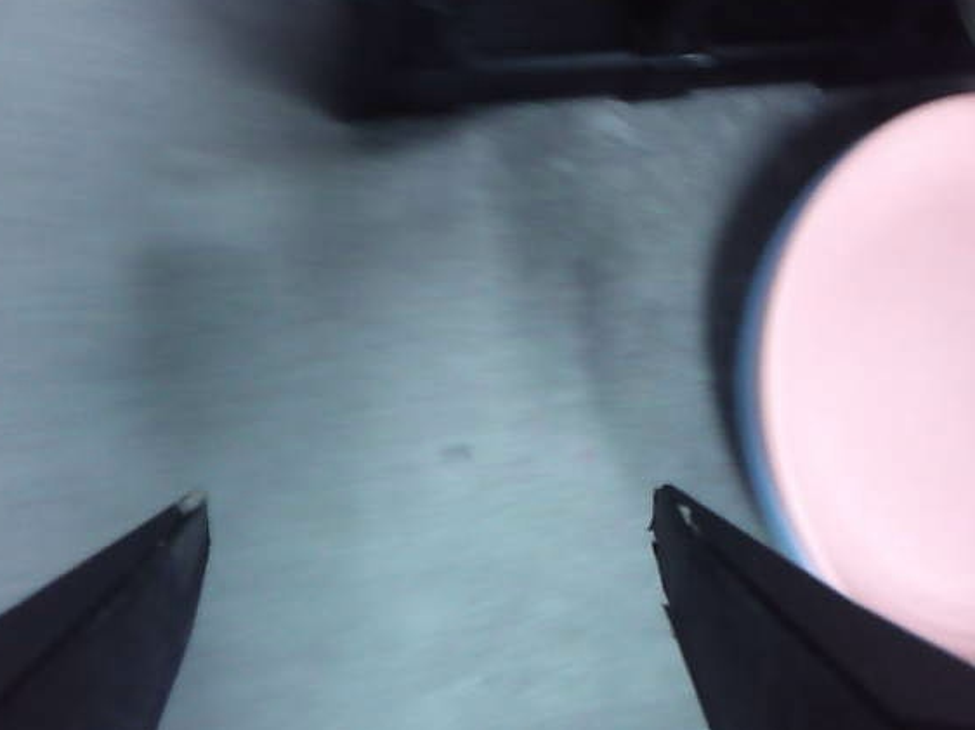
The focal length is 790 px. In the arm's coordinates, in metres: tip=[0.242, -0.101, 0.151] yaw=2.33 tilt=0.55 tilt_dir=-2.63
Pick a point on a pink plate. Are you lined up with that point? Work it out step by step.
Pink plate: pixel (868, 316)
Spot straight below the gripper: (375, 489)
Gap right in the picture ~ 0.175 m
Gap up in the picture ~ 0.059 m
Picture right, in the arm's axes = (cos(yaw), sin(yaw)) = (cos(2.33), sin(2.33)) = (-0.688, 0.725)
Picture up, in the arm's axes = (-sin(yaw), cos(yaw)) = (-0.725, -0.688)
Move = gap right * picture right + gap up * picture up = 0.175 * (-0.688, 0.725) + 0.059 * (-0.725, -0.688) = (-0.163, 0.086) m
New position = tip + move = (0.242, -0.101) + (-0.163, 0.086) = (0.079, -0.015) m
Length of the move = sqrt((-0.163)**2 + 0.086**2) = 0.184 m
Lined up (within 0.02 m)? 0.184 >= 0.02, so no
